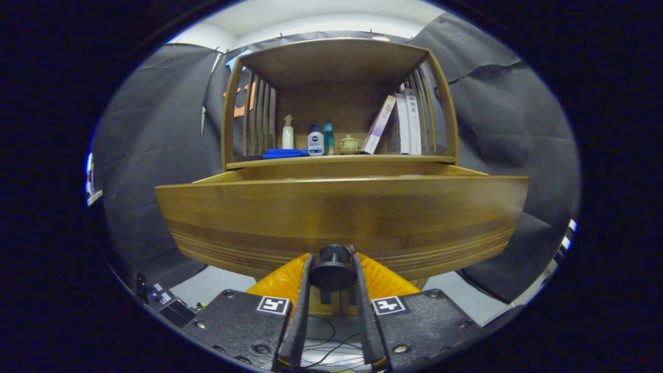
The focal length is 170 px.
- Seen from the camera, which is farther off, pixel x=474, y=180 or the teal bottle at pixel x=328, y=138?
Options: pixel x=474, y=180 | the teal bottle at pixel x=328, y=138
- the teal bottle at pixel x=328, y=138
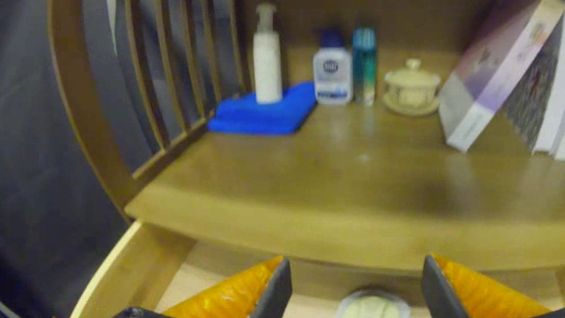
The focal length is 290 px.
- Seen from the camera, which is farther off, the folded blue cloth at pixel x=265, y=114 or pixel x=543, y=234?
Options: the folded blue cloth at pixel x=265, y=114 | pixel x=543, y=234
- the folded blue cloth at pixel x=265, y=114
